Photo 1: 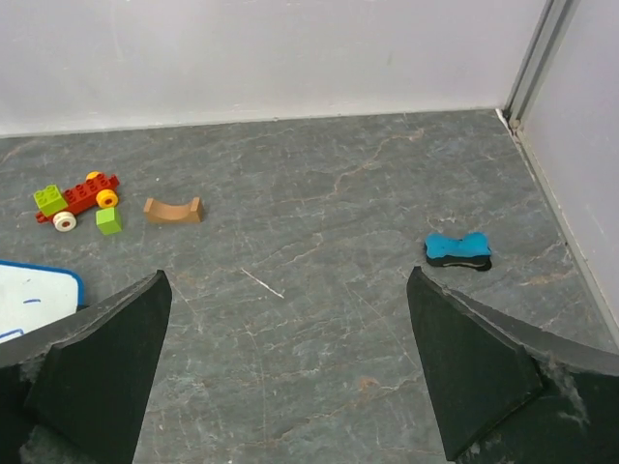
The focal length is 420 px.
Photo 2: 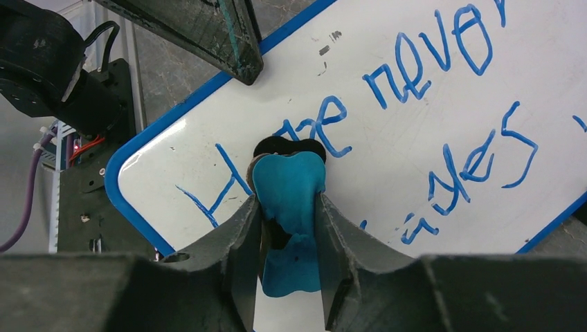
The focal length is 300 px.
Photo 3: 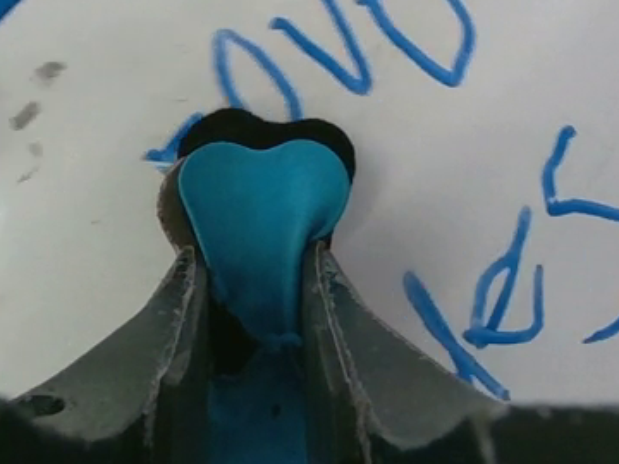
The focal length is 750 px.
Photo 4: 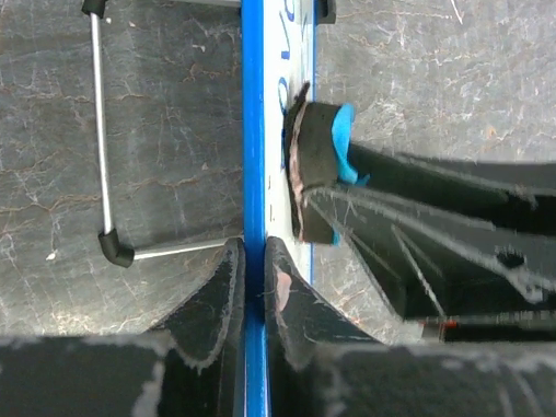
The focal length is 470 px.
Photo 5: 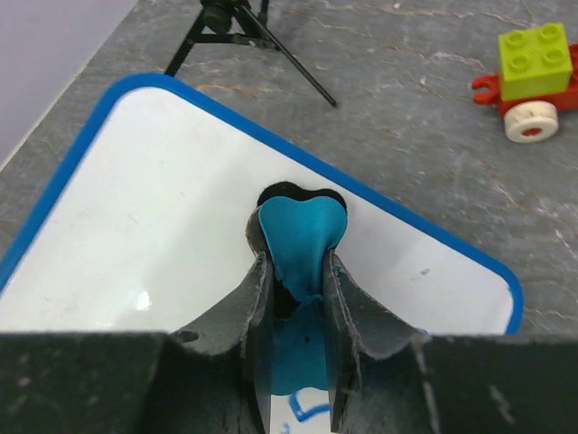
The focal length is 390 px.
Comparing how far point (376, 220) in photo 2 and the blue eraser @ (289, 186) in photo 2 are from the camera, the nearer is the blue eraser @ (289, 186) in photo 2.
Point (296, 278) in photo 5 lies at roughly 13.5 centimetres from the camera.
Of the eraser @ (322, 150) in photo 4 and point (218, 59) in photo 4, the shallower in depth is the eraser @ (322, 150) in photo 4.
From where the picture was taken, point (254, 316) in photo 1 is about 48.0 centimetres away.
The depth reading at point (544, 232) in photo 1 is 53.4 centimetres.
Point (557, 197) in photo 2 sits 20.3 centimetres from the camera.
